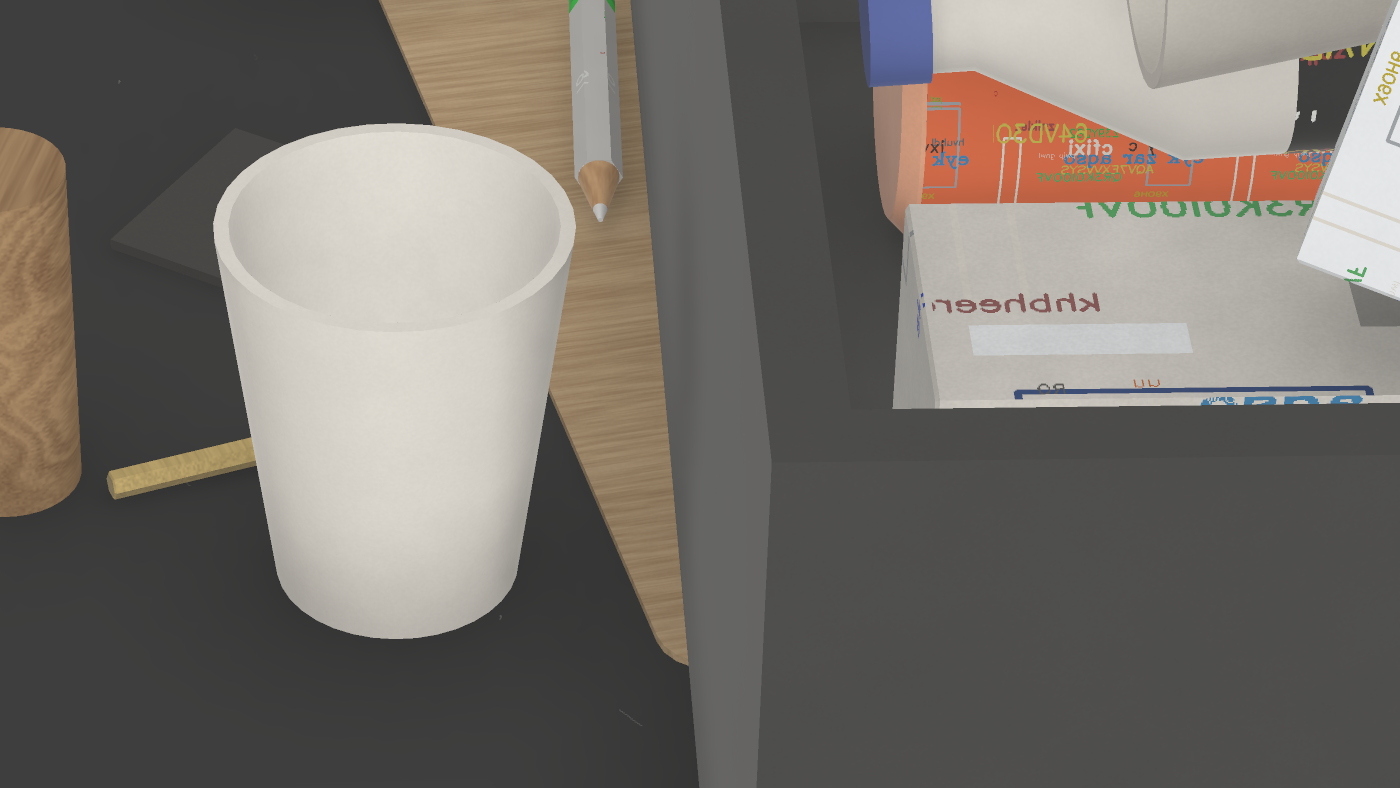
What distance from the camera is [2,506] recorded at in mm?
1095

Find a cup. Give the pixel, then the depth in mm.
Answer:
(395,407), 1023 mm

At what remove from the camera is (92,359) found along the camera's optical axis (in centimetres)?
114.2

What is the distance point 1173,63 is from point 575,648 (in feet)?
0.569

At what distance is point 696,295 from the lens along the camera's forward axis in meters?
1.023

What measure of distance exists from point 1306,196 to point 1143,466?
1.042 ft

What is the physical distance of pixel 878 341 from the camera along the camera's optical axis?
3.764 feet

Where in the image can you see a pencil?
(595,101)

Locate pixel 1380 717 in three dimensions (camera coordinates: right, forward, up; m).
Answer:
(0.114, 0.878, -0.054)

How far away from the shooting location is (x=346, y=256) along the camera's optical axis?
1.075 m

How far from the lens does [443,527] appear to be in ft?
3.441

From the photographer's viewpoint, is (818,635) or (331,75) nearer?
(818,635)

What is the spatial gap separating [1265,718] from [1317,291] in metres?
0.150

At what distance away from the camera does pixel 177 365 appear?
1141 mm

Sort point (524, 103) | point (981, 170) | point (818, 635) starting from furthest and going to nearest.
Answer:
point (524, 103), point (981, 170), point (818, 635)

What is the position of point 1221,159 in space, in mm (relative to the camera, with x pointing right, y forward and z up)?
(113, 1141, 51)

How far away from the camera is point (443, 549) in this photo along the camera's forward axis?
105.3 centimetres

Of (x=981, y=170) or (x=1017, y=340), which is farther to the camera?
(x=981, y=170)

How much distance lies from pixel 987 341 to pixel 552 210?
0.105 metres
